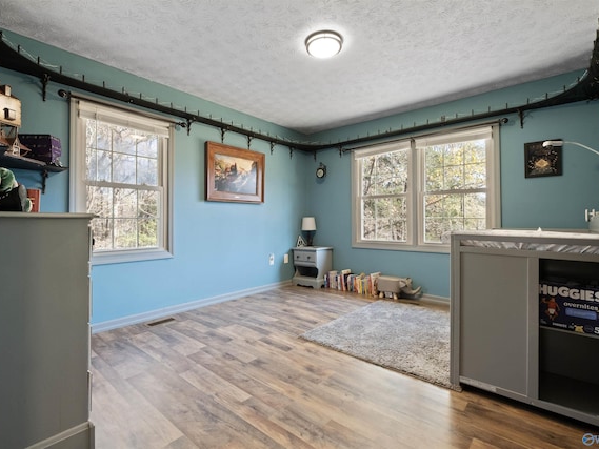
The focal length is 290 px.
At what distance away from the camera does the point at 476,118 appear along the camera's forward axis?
362 cm

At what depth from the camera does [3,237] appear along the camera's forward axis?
109cm

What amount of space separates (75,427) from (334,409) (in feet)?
4.12

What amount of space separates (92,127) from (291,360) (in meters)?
2.91

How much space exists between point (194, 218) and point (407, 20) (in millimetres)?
2959

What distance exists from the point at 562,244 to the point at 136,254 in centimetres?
345

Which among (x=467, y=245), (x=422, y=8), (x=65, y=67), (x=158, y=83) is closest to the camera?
(x=467, y=245)

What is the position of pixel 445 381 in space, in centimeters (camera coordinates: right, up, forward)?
(94, -101, 190)

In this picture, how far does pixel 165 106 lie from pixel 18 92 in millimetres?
1244

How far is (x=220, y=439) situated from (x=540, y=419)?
1.66 meters

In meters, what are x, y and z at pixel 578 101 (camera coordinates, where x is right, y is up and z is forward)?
(2.85, 1.26, 3.07)

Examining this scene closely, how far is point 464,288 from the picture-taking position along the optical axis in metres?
1.82

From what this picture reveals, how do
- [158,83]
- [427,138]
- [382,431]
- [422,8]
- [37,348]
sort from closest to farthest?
[37,348] → [382,431] → [422,8] → [158,83] → [427,138]

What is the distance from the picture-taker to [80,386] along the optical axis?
127cm

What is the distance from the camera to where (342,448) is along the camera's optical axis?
133cm

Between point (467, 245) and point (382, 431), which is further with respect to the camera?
point (467, 245)

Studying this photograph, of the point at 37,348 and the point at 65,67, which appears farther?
the point at 65,67

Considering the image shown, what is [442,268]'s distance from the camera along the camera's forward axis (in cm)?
387

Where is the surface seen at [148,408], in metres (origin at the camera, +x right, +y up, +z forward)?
(-0.85, -1.04, 1.59)

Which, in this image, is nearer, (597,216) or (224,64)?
(597,216)

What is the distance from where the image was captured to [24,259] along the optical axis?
3.73 ft

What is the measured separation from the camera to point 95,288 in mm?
2712

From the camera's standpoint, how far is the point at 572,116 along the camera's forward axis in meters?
3.12
